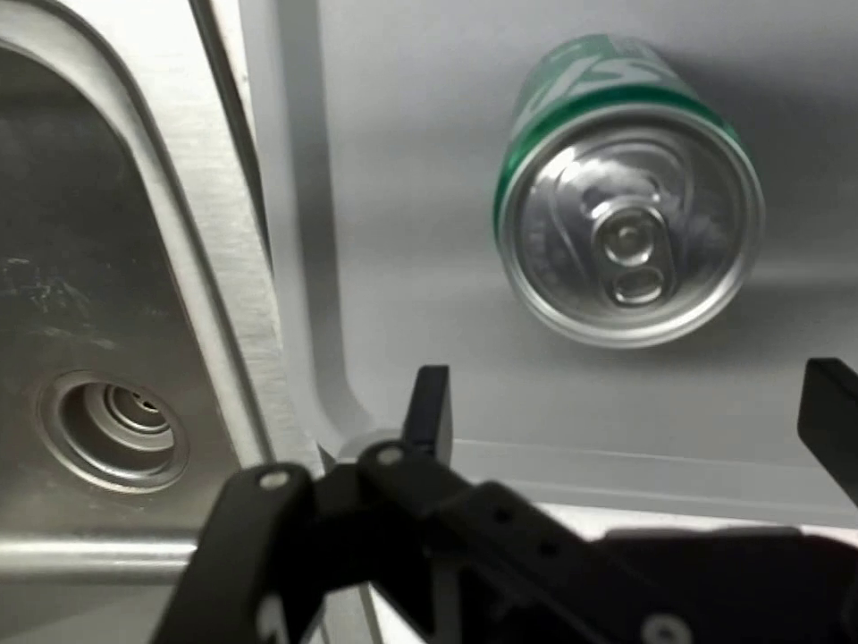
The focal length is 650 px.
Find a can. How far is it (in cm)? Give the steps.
Position in the image: (626, 199)
Opposite edges: (520, 297), (708, 107)
Span in the image = sqrt((708 - 520)**2 + (297 - 107)**2) = 267 px
True span ~ 5.6 cm
Depth = focal length * true span / span in the image = 650 * 5.6 / 267 = 13.6 cm
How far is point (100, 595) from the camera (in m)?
0.523
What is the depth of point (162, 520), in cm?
53.7
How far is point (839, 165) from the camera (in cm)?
23.0
